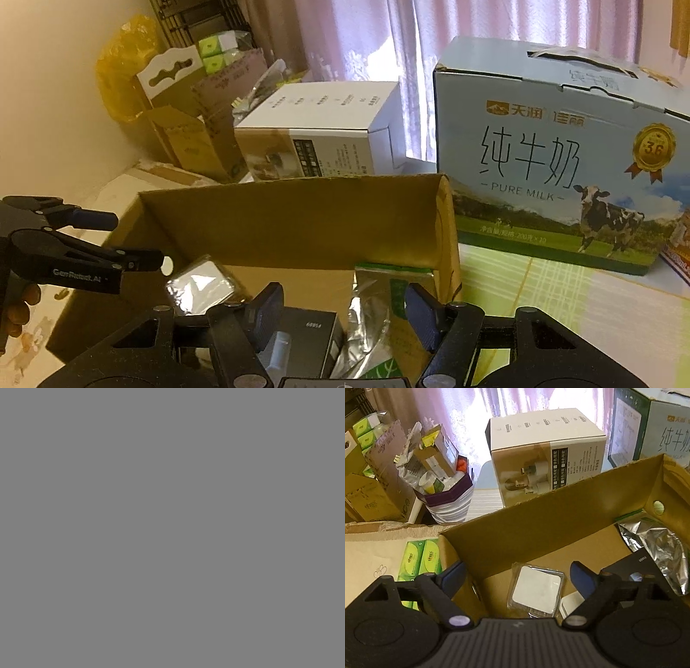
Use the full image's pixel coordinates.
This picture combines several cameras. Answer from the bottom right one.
far object the bag seen at (443, 485) vs the spot at (409, 411): the spot at (409, 411)
far object the white appliance box seen at (545, 452) vs the open brown cardboard box seen at (550, 516): the white appliance box
far object the spot at (544, 507) vs the spot at (494, 499): the spot at (494, 499)
far object the black box seen at (630, 567) vs the spot at (507, 487): the spot at (507, 487)
far object the spot at (497, 562) vs the spot at (554, 504): the spot at (497, 562)
camera-to-spot at (509, 602) distance: 218 millimetres
